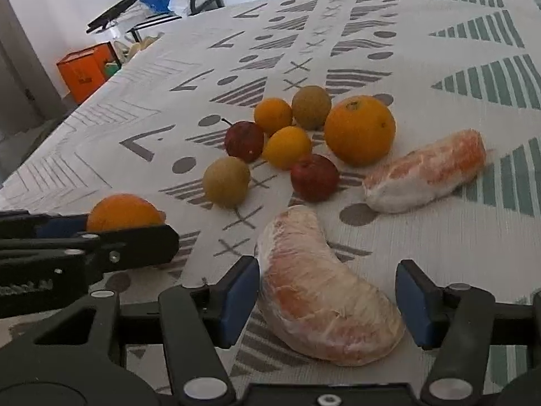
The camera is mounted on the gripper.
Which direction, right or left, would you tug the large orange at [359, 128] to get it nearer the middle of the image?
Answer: left
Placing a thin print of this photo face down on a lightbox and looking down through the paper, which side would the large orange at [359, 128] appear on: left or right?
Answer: left
